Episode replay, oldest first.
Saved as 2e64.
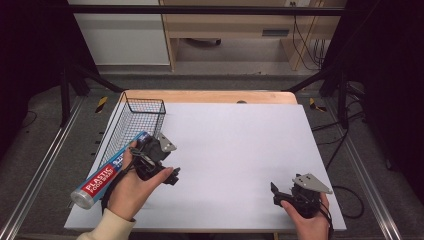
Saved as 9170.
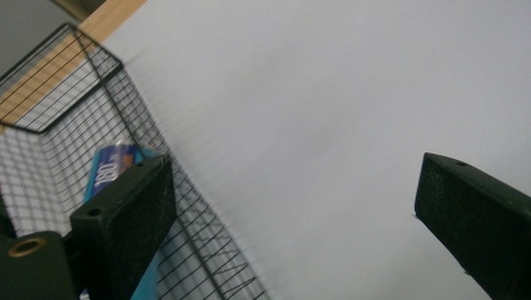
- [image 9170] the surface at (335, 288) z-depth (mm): 211
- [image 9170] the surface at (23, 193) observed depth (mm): 268
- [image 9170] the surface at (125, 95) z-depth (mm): 326
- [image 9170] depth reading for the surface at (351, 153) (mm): 238
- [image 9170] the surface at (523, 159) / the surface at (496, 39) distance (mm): 106
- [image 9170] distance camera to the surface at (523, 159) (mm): 201
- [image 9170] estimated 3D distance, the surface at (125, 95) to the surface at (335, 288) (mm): 305
